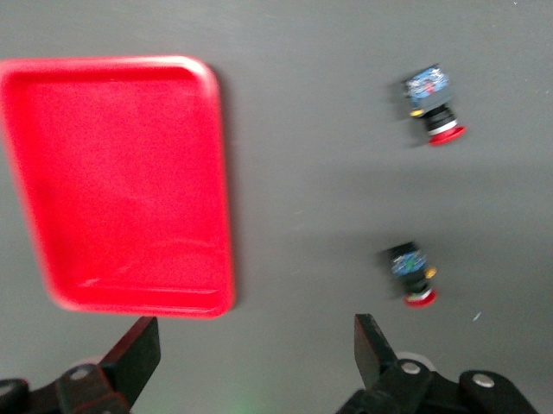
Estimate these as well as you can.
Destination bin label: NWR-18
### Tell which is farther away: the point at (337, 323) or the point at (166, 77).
The point at (337, 323)

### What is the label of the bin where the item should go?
NWR-18

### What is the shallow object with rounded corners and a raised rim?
A red tray

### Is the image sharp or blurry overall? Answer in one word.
Blurry

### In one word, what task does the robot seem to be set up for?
Sorting

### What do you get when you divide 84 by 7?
Dividing 84 by 7 gives 12.

